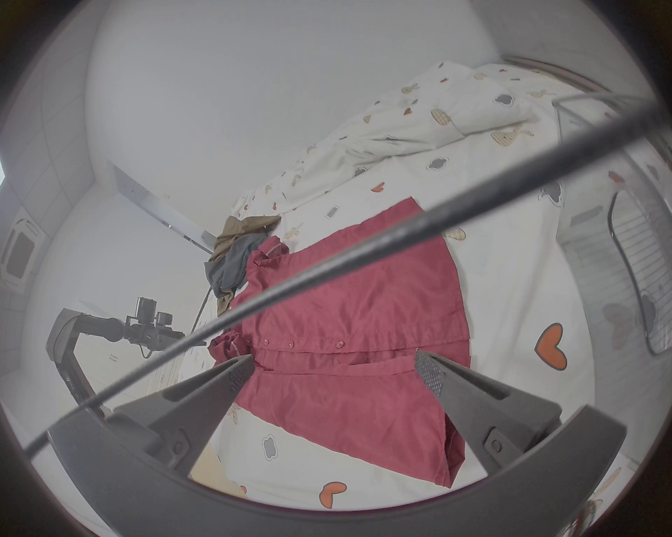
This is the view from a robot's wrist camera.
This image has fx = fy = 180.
<question>Give me the depth of point [350, 197]. Roughly is fine. Reply in plain English.</question>
<answer>Its depth is about 18 inches.</answer>
<question>Quick one: depth of point [392, 179]? Roughly is fine. Reply in plain English.</question>
<answer>About 15 inches.</answer>
<question>In terms of distance to the camera, which is greater: point [316, 369] or point [292, 184]? Reply in plain English.</question>
<answer>Point [292, 184] is deeper.</answer>
<question>quick q: point [214, 208] farther from cam than point [438, 252]? True or false?</question>
<answer>true</answer>
<question>How much distance separates the camera from point [340, 306]? Roughly is fine. Reply in plain English.</question>
<answer>It's about 11 inches away.</answer>
